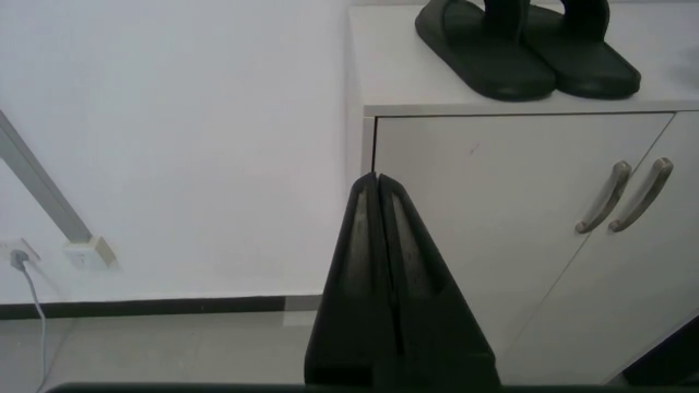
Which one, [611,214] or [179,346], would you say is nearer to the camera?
[611,214]

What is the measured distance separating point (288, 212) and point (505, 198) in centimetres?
39.4

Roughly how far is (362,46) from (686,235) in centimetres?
37.0

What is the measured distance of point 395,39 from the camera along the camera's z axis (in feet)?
1.05

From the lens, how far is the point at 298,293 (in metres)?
0.78

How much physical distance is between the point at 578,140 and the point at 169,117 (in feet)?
1.56

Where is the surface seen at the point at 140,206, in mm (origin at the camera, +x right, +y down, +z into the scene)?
(-340, 9, 592)

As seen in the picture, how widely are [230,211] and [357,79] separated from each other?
41.1cm

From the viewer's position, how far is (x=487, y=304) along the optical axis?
41.2cm

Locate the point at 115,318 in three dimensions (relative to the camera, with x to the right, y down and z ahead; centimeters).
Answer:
(-51.1, 25.9, 79.1)

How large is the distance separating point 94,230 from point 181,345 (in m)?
0.30

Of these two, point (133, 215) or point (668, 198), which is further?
point (133, 215)

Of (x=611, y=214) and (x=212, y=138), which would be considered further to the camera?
(x=212, y=138)

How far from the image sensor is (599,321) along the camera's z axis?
0.47 meters

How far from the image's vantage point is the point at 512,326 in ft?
1.50

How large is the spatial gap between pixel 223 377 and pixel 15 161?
51.1 cm

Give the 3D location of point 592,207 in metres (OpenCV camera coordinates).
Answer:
(0.217, 0.006, 0.311)

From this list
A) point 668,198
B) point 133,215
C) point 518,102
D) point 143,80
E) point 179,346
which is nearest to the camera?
point 518,102

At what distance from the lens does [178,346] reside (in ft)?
2.48

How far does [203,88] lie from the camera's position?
1.530ft

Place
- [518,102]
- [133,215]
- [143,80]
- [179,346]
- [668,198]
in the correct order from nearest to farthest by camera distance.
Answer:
[518,102], [668,198], [143,80], [133,215], [179,346]

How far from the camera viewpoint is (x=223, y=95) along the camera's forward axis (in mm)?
474

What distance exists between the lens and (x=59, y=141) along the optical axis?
50.5 cm
